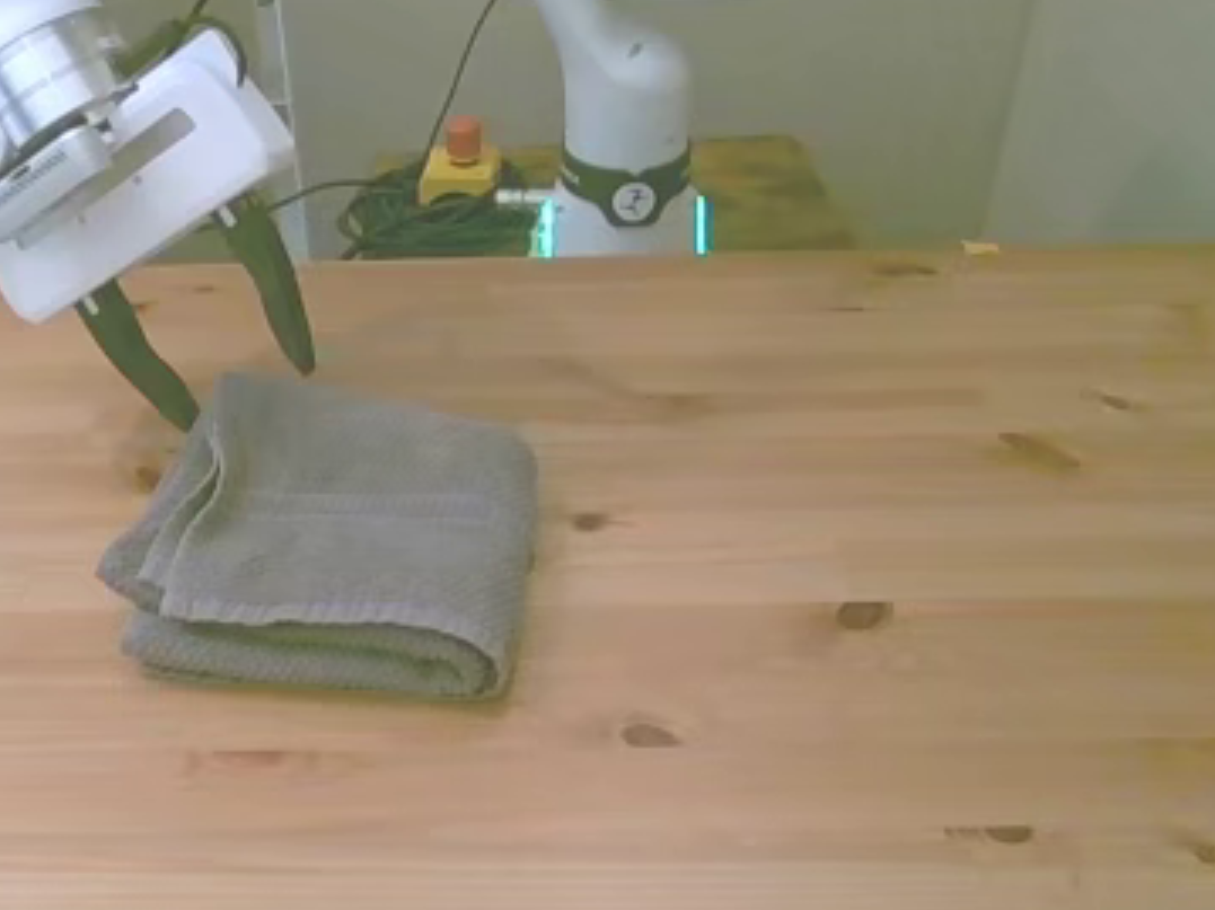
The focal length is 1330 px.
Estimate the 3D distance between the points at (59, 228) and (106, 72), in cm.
9.4
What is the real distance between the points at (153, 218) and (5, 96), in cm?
9.7
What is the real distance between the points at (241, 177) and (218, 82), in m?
0.049
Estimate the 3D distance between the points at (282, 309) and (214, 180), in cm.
7.8
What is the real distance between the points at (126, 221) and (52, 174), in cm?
4.8
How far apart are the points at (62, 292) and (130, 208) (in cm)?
7.2
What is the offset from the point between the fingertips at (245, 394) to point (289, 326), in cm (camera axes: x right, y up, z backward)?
2.8, 3.7, 3.0
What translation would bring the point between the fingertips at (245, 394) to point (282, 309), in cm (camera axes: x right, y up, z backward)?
2.4, 4.6, 3.2
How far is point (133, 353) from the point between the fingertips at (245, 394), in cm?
6.8
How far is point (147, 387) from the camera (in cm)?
76.1
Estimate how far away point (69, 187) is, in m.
0.730
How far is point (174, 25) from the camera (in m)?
0.688
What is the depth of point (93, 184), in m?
0.724
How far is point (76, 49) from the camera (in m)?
0.692
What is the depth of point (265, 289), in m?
0.712
